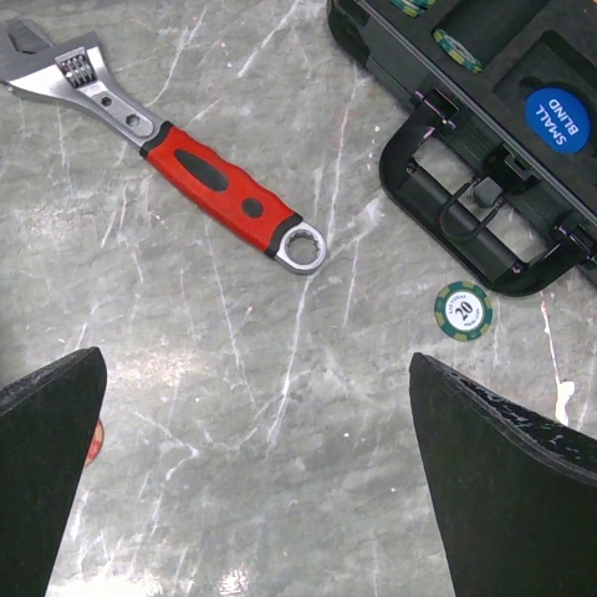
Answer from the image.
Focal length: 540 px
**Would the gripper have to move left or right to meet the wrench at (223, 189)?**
left

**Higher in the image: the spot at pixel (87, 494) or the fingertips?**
the fingertips

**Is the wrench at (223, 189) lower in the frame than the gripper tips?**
no

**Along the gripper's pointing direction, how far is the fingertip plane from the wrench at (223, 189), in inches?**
7.3 inches

